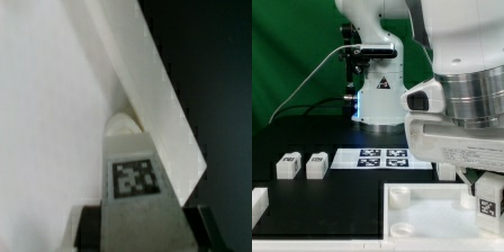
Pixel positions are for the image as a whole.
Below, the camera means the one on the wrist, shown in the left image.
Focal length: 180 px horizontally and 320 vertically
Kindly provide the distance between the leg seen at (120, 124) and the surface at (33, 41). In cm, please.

That's roughly 7.8 centimeters.

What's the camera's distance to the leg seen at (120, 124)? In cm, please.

Close to 13.9 centimeters.

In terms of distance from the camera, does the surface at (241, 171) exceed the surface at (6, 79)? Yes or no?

Yes

